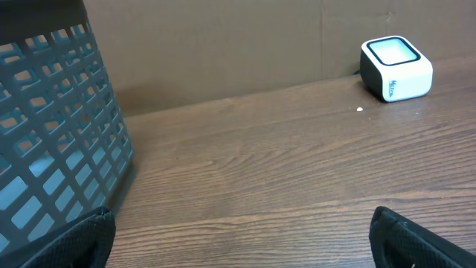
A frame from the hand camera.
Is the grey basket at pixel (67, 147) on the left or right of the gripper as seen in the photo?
Left.
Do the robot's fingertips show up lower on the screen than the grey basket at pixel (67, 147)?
Yes.
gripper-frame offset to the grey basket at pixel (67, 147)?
Left 7.0 inches, then down 1.9 inches, then forward 5.8 inches.
